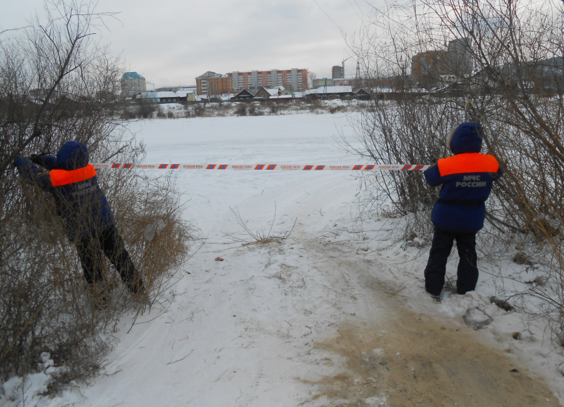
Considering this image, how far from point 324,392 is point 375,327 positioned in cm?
105

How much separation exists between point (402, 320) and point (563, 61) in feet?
10.6

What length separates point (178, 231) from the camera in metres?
5.84

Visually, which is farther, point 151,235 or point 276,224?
point 276,224

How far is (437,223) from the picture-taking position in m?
3.88

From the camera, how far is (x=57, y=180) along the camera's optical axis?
11.9 ft

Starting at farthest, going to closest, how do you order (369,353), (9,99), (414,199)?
(414,199)
(9,99)
(369,353)

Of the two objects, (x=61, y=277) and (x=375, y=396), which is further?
(x=61, y=277)

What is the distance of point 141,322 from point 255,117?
110ft

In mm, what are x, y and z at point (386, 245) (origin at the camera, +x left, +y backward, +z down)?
(-1642, -5617, 664)

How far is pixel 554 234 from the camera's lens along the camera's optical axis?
3295mm

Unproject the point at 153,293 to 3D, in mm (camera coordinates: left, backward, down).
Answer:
(1601, -4438, 1115)

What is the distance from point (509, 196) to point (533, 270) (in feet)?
2.87

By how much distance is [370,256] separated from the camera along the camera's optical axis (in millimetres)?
5352

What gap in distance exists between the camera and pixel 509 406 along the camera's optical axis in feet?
8.63

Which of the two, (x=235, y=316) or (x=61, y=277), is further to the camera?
(x=235, y=316)

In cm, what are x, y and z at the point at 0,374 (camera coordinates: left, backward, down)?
(221, -281, 135)

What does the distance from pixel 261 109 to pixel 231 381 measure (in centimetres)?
4350

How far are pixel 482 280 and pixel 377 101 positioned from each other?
363 centimetres

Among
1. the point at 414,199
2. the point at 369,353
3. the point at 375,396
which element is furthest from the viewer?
the point at 414,199

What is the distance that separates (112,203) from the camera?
200 inches

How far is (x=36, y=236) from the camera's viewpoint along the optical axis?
3.16m

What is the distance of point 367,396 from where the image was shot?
278cm
